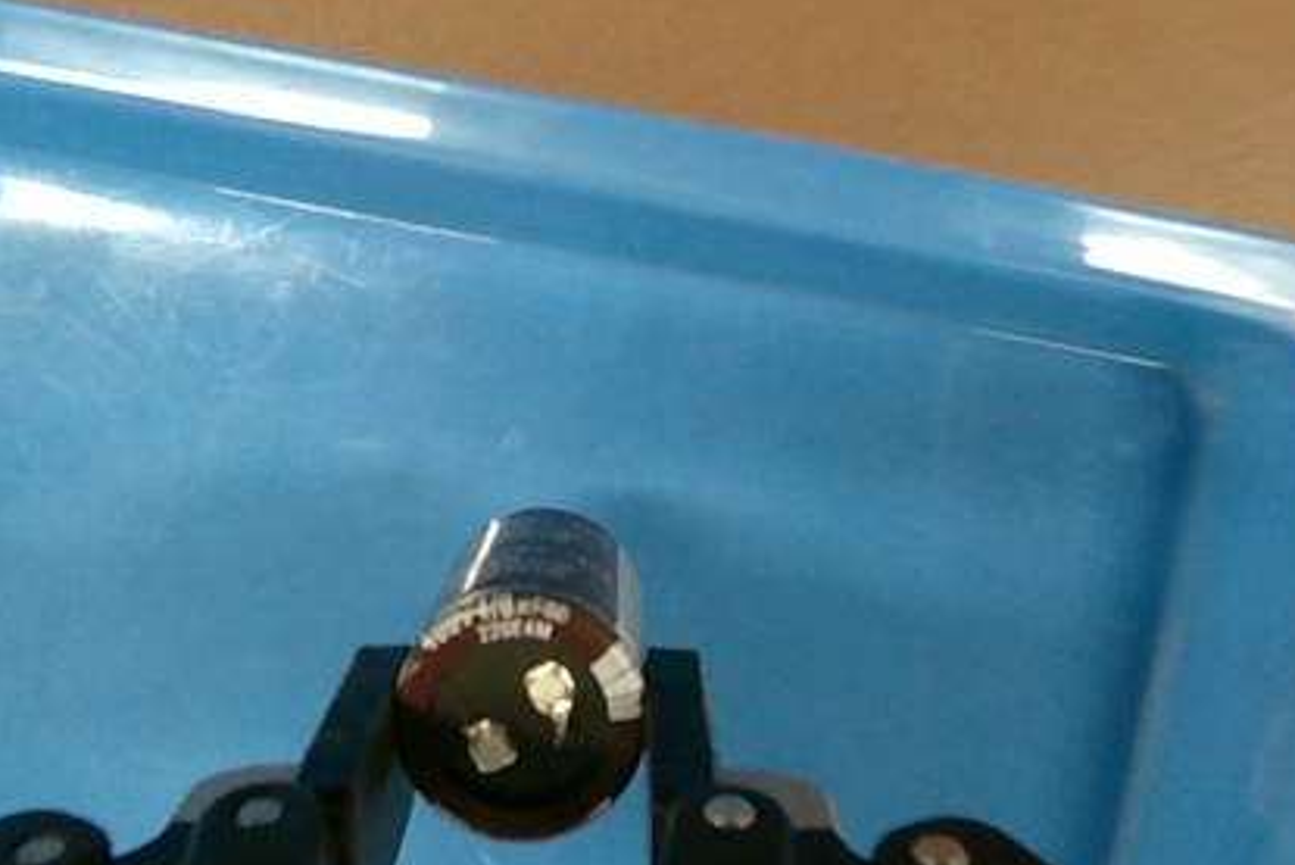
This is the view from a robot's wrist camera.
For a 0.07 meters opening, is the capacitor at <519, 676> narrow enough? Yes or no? Yes.
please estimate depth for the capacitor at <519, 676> Maybe 5.5 inches.
